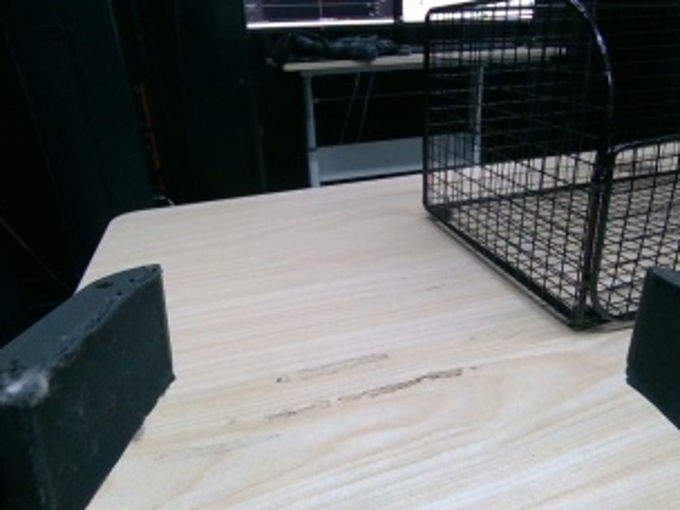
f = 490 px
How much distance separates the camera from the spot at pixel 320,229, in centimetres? about 42 centimetres
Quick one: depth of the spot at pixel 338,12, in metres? about 2.12 metres
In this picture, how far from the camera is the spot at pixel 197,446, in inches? about 8 inches
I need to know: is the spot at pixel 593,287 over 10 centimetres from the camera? yes
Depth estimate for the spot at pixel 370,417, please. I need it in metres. about 0.21 metres
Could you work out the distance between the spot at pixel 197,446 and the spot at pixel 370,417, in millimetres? about 72 millimetres
